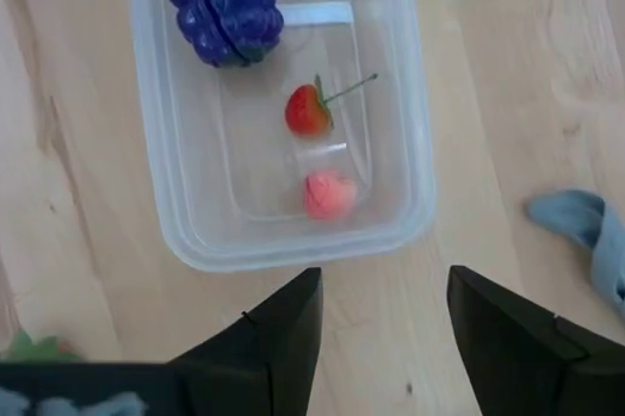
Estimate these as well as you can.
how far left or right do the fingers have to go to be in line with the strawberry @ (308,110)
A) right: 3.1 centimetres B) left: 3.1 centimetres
B)
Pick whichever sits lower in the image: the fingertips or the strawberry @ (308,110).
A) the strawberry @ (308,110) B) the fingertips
B)
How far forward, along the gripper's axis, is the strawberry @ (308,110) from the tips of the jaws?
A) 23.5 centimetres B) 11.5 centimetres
B)
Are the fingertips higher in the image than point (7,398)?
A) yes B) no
A)
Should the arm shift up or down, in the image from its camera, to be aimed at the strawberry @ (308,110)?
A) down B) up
B)
